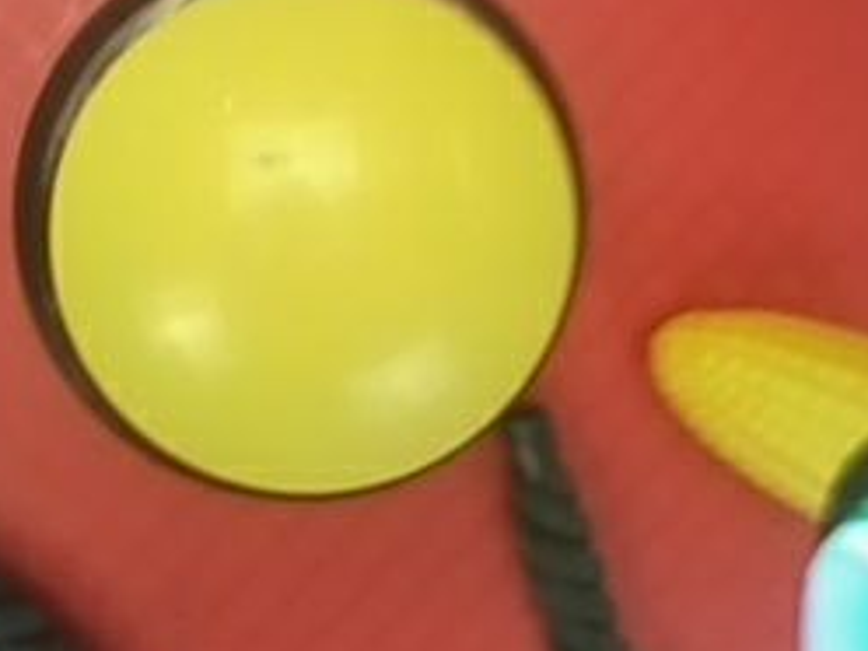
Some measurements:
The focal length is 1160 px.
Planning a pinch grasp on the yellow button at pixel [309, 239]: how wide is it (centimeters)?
The breadth of the yellow button at pixel [309, 239] is about 7.1 cm.
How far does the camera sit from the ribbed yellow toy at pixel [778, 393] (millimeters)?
In camera coordinates, the ribbed yellow toy at pixel [778, 393] has a depth of 179 mm.
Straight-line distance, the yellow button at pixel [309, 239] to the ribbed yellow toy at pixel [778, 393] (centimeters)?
The Euclidean distance from the yellow button at pixel [309, 239] to the ribbed yellow toy at pixel [778, 393] measures 8.0 cm.
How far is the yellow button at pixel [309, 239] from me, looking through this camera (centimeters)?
Along the camera's viewing axis, the yellow button at pixel [309, 239] is 15.1 cm out.
